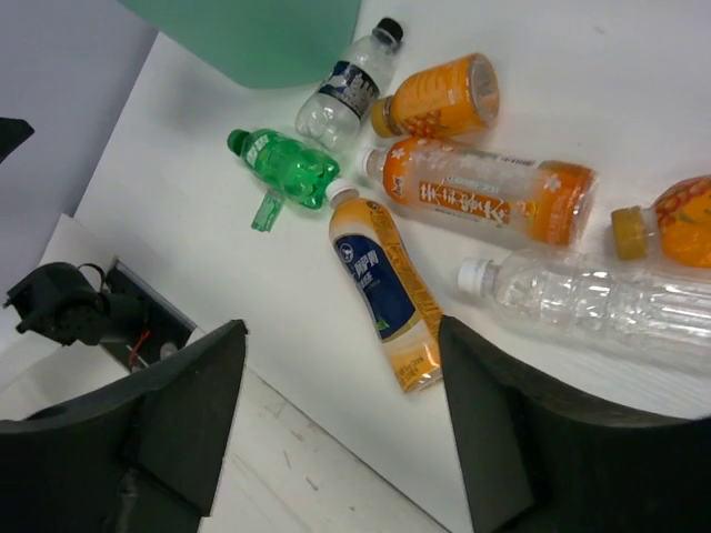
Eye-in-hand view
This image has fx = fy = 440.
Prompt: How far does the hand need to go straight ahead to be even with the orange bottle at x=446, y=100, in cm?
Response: Something like 26.6 cm.

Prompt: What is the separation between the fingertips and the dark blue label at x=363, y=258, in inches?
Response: About 9.5 in straight-line.

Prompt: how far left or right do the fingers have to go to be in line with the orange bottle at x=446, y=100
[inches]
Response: 3.2 in to the right or so.

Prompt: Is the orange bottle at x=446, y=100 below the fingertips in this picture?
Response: No.

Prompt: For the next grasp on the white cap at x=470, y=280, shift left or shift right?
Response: I'm going with right.

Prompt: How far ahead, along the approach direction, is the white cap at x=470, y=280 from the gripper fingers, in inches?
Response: It's 5.5 in.

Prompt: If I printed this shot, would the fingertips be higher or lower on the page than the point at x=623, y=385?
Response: The fingertips are higher in the shot.

